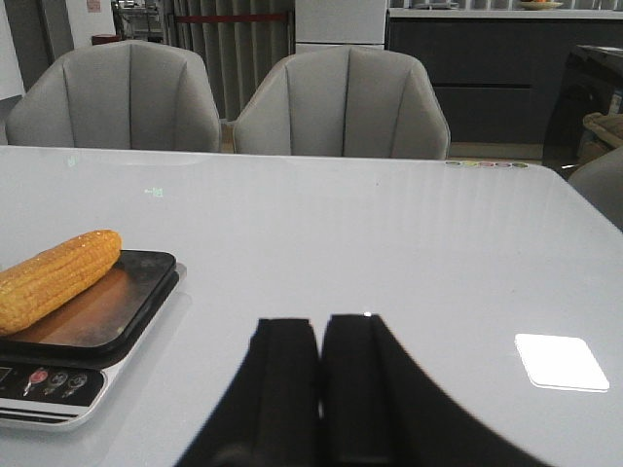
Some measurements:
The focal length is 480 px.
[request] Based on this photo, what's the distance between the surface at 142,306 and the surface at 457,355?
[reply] 10.1 inches
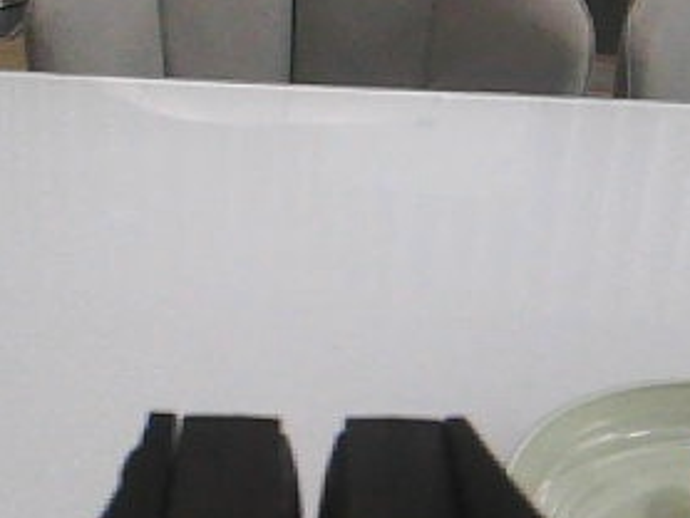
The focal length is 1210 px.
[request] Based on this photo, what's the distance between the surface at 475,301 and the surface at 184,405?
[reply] 6.4 inches
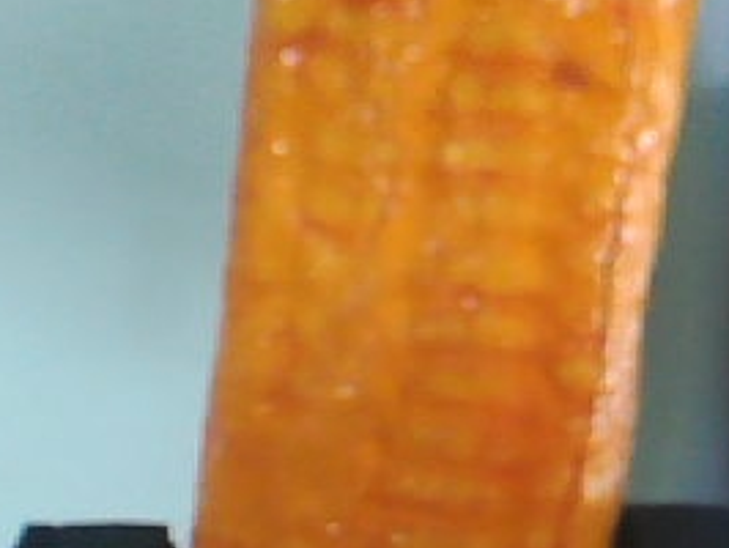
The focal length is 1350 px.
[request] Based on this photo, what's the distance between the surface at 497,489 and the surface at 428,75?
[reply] 1.2 inches
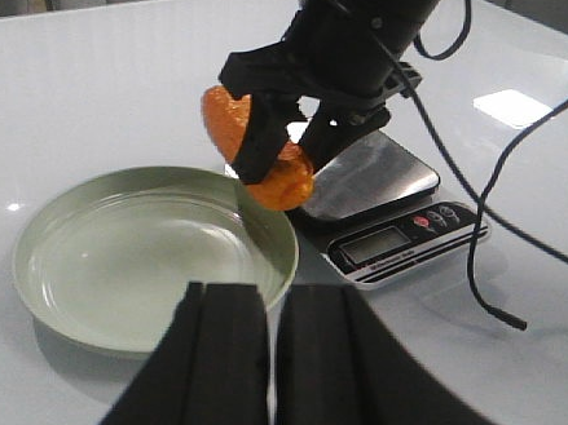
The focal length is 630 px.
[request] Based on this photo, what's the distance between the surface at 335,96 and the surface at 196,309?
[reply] 11.1 inches
